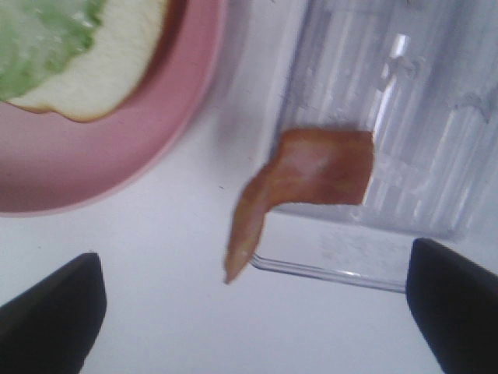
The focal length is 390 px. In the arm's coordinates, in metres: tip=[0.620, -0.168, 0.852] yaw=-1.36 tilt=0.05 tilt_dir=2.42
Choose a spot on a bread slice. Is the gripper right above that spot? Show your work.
Bread slice: at (99, 78)
Spot straight below the gripper: (251, 230)
Error right in the picture ≈ -0.071 m
Error up in the picture ≈ 0.045 m
Picture right, in the arm's axes = (cos(yaw), sin(yaw)) = (cos(-1.36), sin(-1.36)) = (0.209, -0.978)
Picture up, in the arm's axes = (-sin(yaw), cos(yaw)) = (0.978, 0.209)
Move = error right × picture right + error up × picture up = -0.071 × (0.209, -0.978) + 0.045 × (0.978, 0.209) = (0.029, 0.079) m
Goal = tip + move = (0.620, -0.168) + (0.029, 0.079) = (0.649, -0.089) m
Distance to move = √(0.029² + 0.079²) = 0.084 m
Lined up (within 0.02 m)? 0.084 ≥ 0.02, so no
